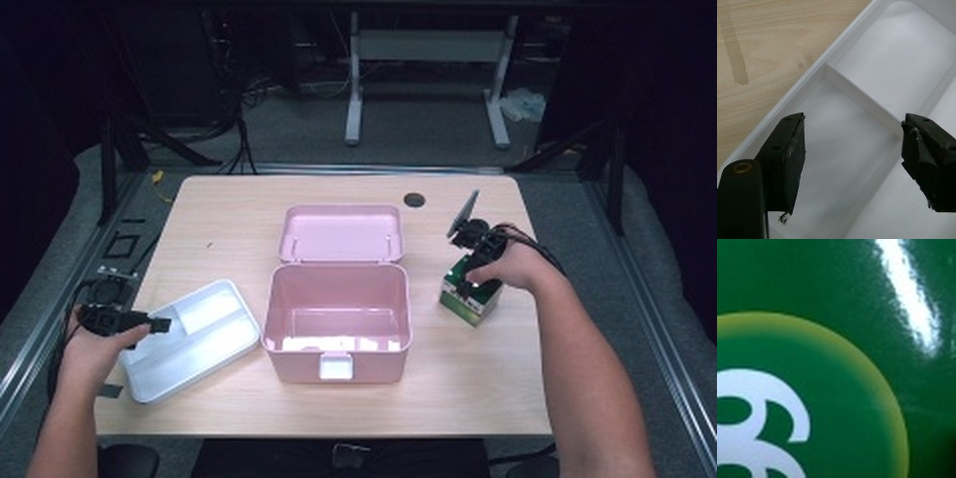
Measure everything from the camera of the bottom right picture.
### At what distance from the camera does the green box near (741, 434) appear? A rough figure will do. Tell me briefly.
8 cm or so.

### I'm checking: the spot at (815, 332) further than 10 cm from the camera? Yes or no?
no

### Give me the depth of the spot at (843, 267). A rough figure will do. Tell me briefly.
Approximately 8 cm.

